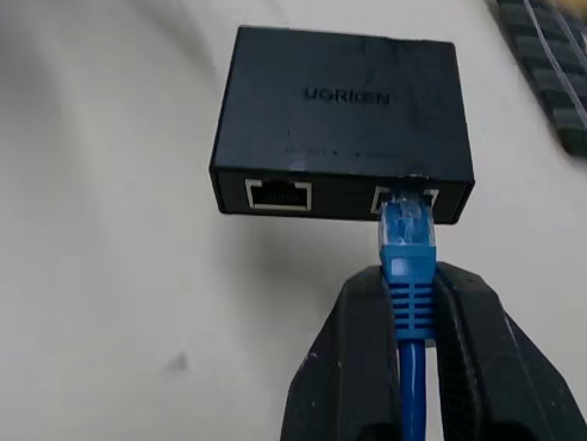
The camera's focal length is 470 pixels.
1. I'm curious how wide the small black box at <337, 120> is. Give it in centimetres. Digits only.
5.8
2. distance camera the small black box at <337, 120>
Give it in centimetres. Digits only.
10.9
